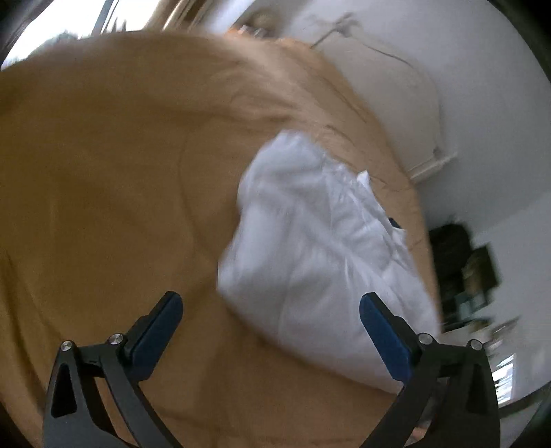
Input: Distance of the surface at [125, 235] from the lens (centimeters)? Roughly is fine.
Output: 14 centimeters
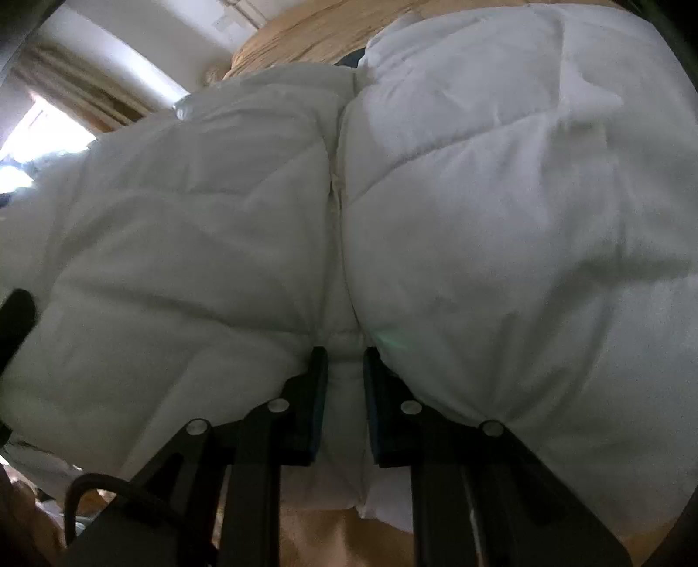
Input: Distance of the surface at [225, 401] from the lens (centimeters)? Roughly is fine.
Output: 8 centimeters
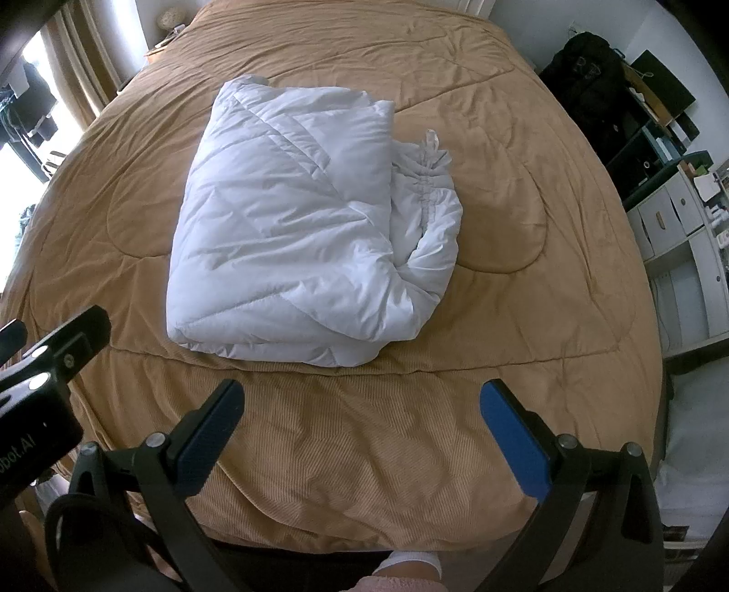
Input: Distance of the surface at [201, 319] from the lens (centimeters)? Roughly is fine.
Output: 20 centimeters
